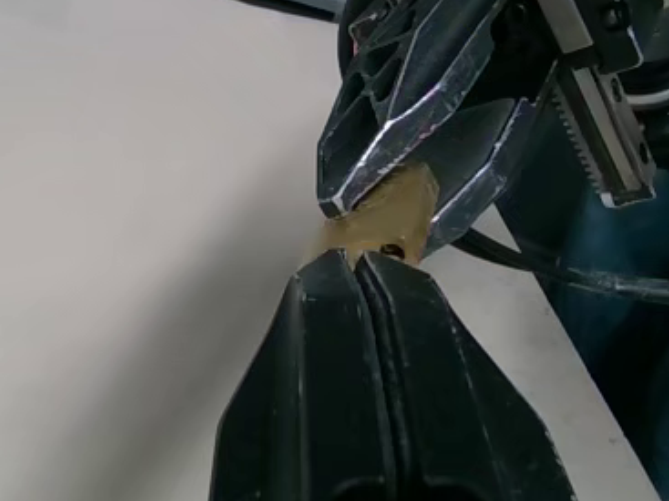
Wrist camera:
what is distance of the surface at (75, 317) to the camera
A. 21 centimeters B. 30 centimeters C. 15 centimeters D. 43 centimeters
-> B.
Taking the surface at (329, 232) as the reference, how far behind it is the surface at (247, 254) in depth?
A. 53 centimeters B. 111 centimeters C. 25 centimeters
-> C.
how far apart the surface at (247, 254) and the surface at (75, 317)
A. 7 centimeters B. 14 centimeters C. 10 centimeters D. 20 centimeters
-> C.
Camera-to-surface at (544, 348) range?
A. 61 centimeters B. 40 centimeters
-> B.
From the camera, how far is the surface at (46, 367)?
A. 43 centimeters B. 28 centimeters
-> B.
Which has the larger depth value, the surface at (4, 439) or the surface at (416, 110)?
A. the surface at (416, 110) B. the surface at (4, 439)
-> B.
